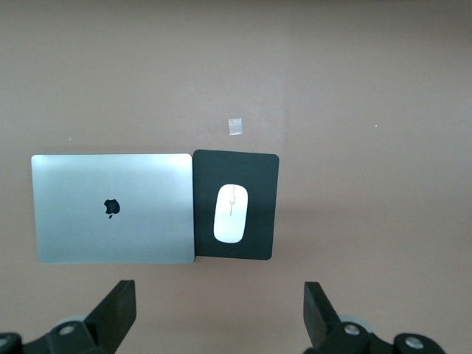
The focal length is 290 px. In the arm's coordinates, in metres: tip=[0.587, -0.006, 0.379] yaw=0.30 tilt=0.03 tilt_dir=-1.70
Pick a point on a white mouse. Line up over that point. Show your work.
White mouse: at (231, 199)
Where the gripper would land: (235, 190)
Gap right in the picture ~ -0.007 m
Gap up in the picture ~ -0.017 m
Picture right, in the arm's axes = (cos(yaw), sin(yaw)) = (cos(0.30), sin(0.30)) = (0.955, 0.296)
Picture up, in the arm's axes = (-sin(yaw), cos(yaw)) = (-0.296, 0.955)
Move = gap right * picture right + gap up * picture up = -0.007 * (0.955, 0.296) + (-0.017) * (-0.296, 0.955) = (-0.002, -0.018) m
Goal = tip + move = (0.587, -0.006) + (-0.002, -0.018) = (0.585, -0.024) m
Distance to move = sqrt((-0.002)**2 + (-0.018)**2) = 0.018 m
Lined up already (within 0.02 m)? 0.018 < 0.02, so yes
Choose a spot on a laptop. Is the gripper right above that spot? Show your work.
Laptop: at (107, 208)
Where the gripper would land: (235, 190)
Gap right in the picture ~ -0.241 m
Gap up in the picture ~ -0.029 m
Picture right, in the arm's axes = (cos(yaw), sin(yaw)) = (cos(0.30), sin(0.30)) = (0.955, 0.296)
Picture up, in the arm's axes = (-sin(yaw), cos(yaw)) = (-0.296, 0.955)
Move = gap right * picture right + gap up * picture up = -0.241 * (0.955, 0.296) + (-0.029) * (-0.296, 0.955) = (-0.222, -0.099) m
Goal = tip + move = (0.587, -0.006) + (-0.222, -0.099) = (0.365, -0.105) m
Distance to move = sqrt((-0.222)**2 + (-0.099)**2) = 0.243 m
Lined up (within 0.02 m)? 0.243 >= 0.02, so no
